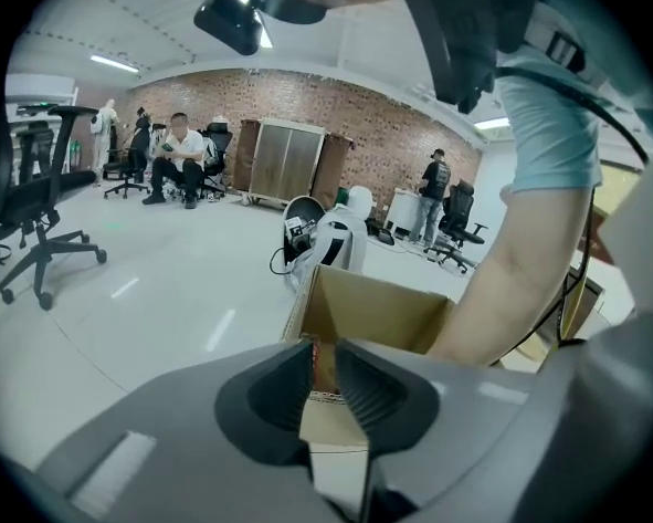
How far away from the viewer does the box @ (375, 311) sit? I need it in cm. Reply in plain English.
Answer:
The box @ (375, 311) appears at a camera distance of 45.6 centimetres.
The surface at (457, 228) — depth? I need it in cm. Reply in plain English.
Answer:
Along the camera's viewing axis, the surface at (457, 228) is 189.8 centimetres out.
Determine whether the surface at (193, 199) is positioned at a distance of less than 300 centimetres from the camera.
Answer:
yes
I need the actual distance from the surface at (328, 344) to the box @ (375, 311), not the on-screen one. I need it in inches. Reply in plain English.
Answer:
The real-world distance between the surface at (328, 344) and the box @ (375, 311) is approximately 7.9 inches.
